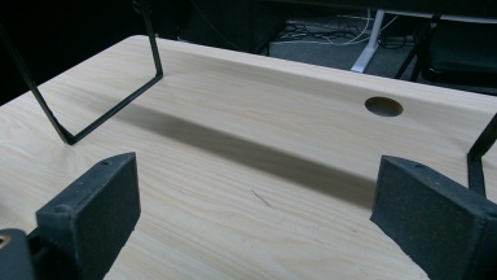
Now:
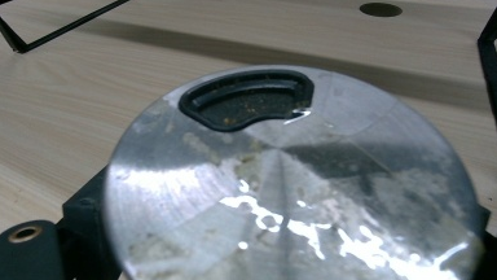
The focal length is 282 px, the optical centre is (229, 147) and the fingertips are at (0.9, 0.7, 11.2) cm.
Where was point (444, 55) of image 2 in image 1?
[437, 169]
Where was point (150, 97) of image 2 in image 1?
[183, 208]
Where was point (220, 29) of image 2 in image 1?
[241, 125]
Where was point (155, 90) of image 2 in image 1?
[187, 199]
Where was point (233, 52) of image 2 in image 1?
[253, 156]
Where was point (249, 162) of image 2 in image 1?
out of view
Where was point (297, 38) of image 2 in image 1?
[308, 140]
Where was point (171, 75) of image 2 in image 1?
[200, 182]
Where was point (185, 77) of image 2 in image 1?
[212, 185]
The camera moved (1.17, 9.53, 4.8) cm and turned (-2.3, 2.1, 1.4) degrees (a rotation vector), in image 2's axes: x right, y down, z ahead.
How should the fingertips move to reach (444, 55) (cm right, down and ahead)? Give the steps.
Match in image 1: (437, 169)
Lens distortion: small
Without the rotation = (437, 169) rotated by (2.3, -2.1, -1.4) degrees = (421, 152)
Disparity in y = 152 − 55 = 97 px
Pixels from centre = 152 − 147 = 5 px
Depth = (focal length × move down − pixels from centre × move ahead) / disparity = (282 × 9.53 − 5 × 4.8) / 97 = (2687.46 − 24) / 97 = 2663.46 / 97 = 27.5 cm
Right of the camera ≈ 21.2 cm
Down from the camera ≈ -9.1 cm
From the fingertips = (right, down, depth) − fingertips = (21.2, -9.1, 27.5) − (0.9, 0.7, 11.2) = (20.3, -9.8, 16.3) cm
Between the fingers? no
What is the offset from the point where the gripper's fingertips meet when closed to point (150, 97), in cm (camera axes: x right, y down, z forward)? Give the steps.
Match in image 1: (183, 208)
Lens distortion: small
Without the rotation = (183, 208) rotated by (2.3, -2.1, -1.4) degrees = (174, 198)
Disparity in y = 198 − 97 = 101 px
Pixels from centre = 198 − 147 = 51 px
Depth = (focal length × move down − pixels from centre × move ahead) / disparity = (282 × 9.53 − 51 × 4.8) / 101 = (2687.46 − 244.8) / 101 = 2442.66 / 101 = 24.2 cm
Right of the camera = (x − centre x) × depth / focal length = (150 − 229) × 24.2 / 282 = -6.8 cm
Down from the camera = (y − centre y) × depth / focal length = (97 − 147) × 24.2 / 282 = -4.3 cm
From the fingertips = (right, down, depth) − fingertips = (-6.8, -4.3, 24.2) − (0.9, 0.7, 11.2) = (-7.7, -5.0, 13.0) cm
Between the fingers? no
